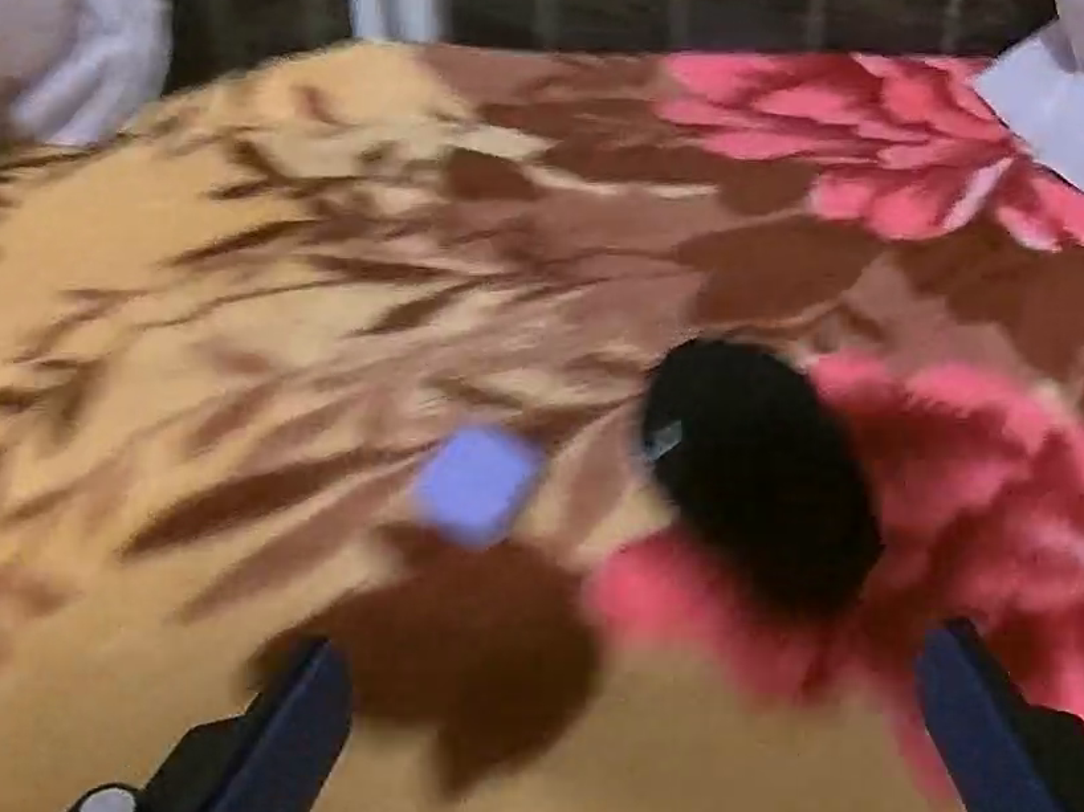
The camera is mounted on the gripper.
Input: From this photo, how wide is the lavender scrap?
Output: 0.034 m
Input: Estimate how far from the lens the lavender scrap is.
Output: 0.246 m
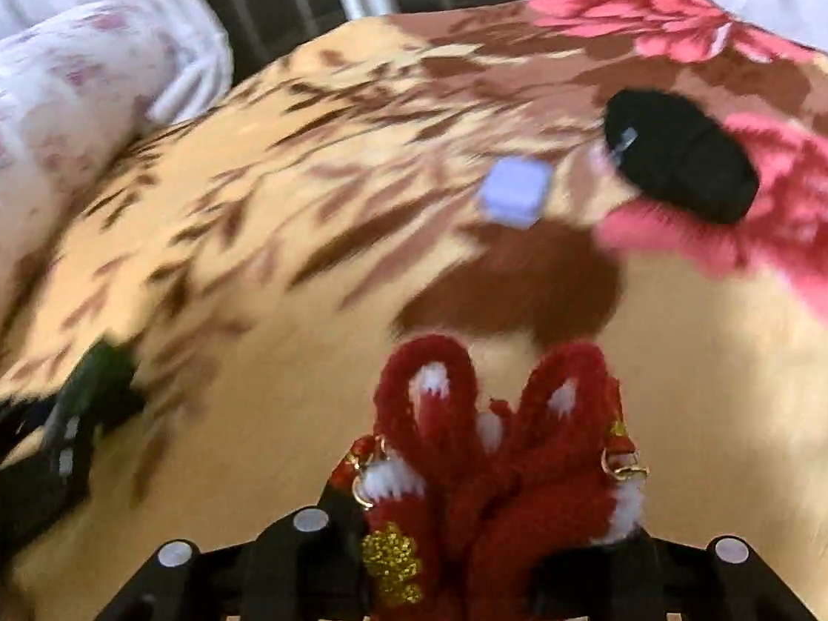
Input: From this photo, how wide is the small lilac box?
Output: 0.033 m
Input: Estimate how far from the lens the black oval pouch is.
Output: 0.179 m
